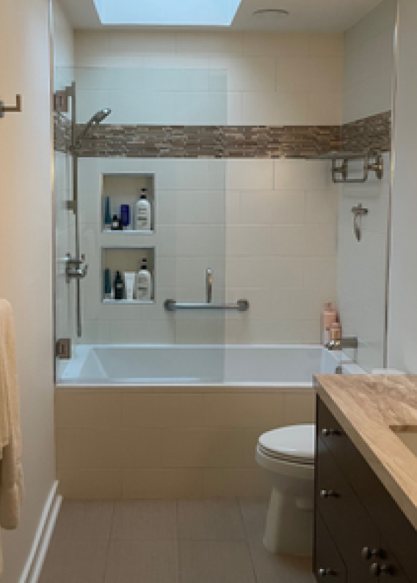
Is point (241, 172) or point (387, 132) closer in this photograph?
point (387, 132)

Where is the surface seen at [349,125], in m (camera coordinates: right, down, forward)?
(0.82, -0.97, 4.00)

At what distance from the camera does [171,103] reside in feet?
11.3

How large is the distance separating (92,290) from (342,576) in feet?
6.38

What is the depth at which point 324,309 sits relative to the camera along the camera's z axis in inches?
169

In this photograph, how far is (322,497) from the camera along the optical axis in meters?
2.49

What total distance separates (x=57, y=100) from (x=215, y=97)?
2.59 ft

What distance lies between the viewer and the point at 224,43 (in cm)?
403

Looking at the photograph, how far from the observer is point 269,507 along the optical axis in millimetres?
3289

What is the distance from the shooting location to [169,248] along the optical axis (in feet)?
11.7

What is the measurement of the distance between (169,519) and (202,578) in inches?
20.5

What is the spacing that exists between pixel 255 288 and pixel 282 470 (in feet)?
5.15

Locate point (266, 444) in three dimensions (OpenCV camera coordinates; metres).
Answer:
(0.24, 0.65, 3.00)

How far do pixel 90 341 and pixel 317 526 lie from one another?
1.55 metres

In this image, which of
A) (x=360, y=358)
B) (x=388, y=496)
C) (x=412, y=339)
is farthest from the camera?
(x=360, y=358)

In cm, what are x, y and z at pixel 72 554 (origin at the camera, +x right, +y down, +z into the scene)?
(-58, 111, 298)

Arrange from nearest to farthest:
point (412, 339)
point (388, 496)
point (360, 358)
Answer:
point (388, 496) → point (412, 339) → point (360, 358)

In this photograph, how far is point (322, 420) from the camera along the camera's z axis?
2.48 m

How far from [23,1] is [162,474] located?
229 centimetres

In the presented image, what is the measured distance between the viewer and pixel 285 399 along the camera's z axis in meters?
3.49

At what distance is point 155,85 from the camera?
3.43 meters

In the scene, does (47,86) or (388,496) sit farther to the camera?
(47,86)
